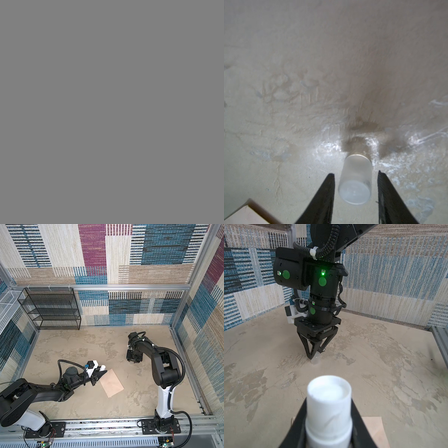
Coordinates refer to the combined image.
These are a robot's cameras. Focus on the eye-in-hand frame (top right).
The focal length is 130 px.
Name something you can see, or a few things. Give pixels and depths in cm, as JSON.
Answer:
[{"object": "frosted cap", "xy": [355, 184], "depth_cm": 8.8}]

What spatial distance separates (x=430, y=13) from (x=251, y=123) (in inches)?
6.06

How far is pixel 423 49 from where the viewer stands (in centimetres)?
6.9

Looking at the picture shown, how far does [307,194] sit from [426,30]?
170 millimetres

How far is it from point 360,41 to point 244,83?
95 millimetres

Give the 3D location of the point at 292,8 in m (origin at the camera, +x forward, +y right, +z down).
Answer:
(0.083, -0.026, -0.060)

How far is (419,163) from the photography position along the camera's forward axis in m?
0.095

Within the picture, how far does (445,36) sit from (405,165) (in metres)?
0.092

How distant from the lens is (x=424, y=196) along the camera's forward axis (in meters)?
0.106

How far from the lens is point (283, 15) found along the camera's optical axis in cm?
8.6

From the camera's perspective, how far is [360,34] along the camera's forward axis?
0.250 feet

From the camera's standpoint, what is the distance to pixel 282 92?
0.106 metres

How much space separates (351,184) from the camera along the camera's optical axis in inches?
3.48

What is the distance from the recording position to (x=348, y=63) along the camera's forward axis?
0.084 meters

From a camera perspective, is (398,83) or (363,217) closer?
(398,83)

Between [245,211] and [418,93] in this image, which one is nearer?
[418,93]

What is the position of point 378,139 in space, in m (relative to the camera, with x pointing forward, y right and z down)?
(0.098, 0.035, 0.021)

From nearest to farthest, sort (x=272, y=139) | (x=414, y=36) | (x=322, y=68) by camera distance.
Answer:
1. (x=414, y=36)
2. (x=322, y=68)
3. (x=272, y=139)
